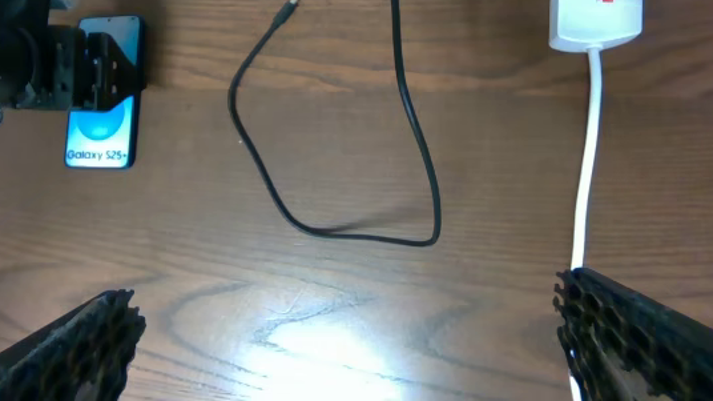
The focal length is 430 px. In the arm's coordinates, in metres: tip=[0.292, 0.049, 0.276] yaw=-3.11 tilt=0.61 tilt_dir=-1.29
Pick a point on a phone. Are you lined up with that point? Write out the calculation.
Phone: at (101, 132)
Where the gripper would land if lowered straight down: (390, 252)
Error right in the picture ≈ -0.279 m
Error up in the picture ≈ 0.111 m
Picture right, in the arm's axes = (cos(yaw), sin(yaw)) = (cos(-3.11), sin(-3.11)) = (-1.000, -0.032)
Picture up, in the arm's axes = (-sin(yaw), cos(yaw)) = (0.032, -1.000)
Move = error right × picture right + error up × picture up = -0.279 × (-1.000, -0.032) + 0.111 × (0.032, -1.000) = (0.283, -0.102) m
Goal = tip + move = (0.292, 0.049) + (0.283, -0.102) = (0.575, -0.053) m
Length of the move = √(0.283² + (-0.102)²) = 0.301 m
Lined up (within 0.02 m)? 0.301 ≥ 0.02, so no
